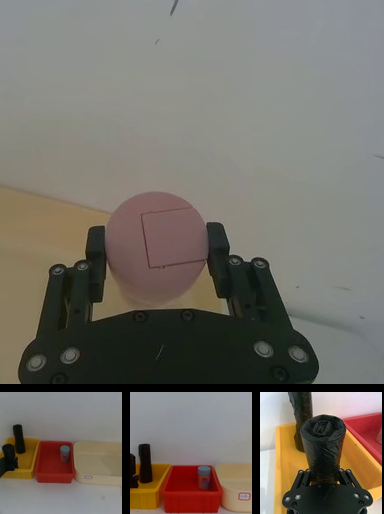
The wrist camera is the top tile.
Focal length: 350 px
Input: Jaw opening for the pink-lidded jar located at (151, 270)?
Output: 4.8 centimetres.
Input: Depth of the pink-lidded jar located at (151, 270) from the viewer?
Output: 15.7 centimetres.
